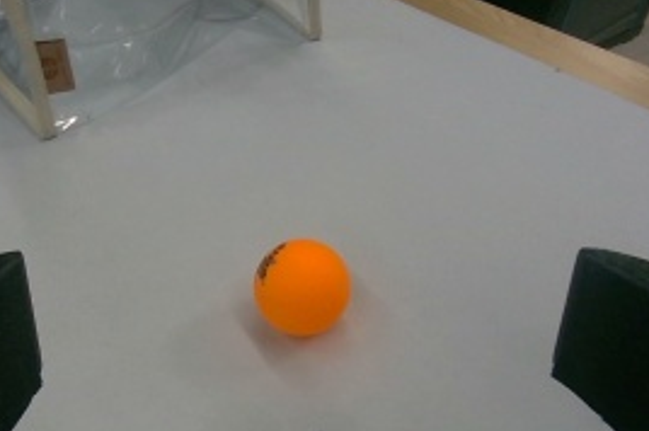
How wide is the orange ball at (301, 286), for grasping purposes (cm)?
3.8 centimetres

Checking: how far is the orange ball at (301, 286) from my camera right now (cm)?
20.5 centimetres

